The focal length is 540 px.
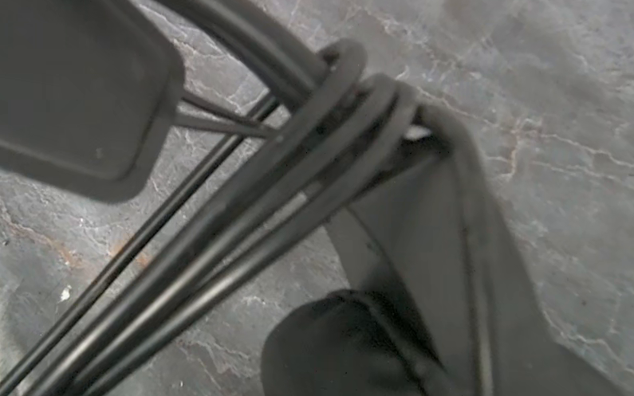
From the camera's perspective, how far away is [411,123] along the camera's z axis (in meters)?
0.09

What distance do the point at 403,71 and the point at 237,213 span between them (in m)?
0.14

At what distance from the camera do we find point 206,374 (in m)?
0.19

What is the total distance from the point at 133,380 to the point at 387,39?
14.9cm

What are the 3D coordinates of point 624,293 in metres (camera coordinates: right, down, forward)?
(0.097, 0.029, 0.204)

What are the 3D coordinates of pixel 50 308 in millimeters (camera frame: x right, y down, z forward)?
(-99, 39, 183)

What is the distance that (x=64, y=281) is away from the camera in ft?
0.61

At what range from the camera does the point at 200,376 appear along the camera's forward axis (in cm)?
18.7

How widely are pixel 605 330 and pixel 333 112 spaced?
0.16 meters

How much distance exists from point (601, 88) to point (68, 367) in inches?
7.80

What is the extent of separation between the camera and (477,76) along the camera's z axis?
8.17 inches

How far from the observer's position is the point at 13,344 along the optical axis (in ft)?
0.59

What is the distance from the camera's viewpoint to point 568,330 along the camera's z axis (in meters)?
0.20

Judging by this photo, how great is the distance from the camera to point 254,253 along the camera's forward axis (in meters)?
0.08

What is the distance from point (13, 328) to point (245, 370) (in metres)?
0.09

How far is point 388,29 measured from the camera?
206 mm

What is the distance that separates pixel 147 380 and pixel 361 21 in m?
0.15

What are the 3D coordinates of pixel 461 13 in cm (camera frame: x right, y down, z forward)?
(4.9, -6.2, 20.9)
